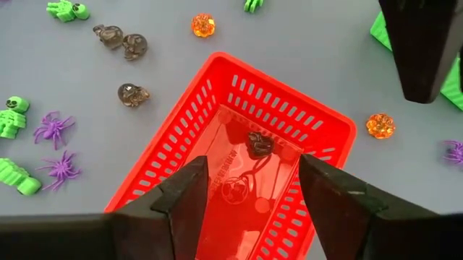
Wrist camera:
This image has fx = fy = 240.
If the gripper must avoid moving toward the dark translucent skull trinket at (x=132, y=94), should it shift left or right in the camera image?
right
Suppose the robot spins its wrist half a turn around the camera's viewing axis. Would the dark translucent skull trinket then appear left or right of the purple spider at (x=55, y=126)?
left
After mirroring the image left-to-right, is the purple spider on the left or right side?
right
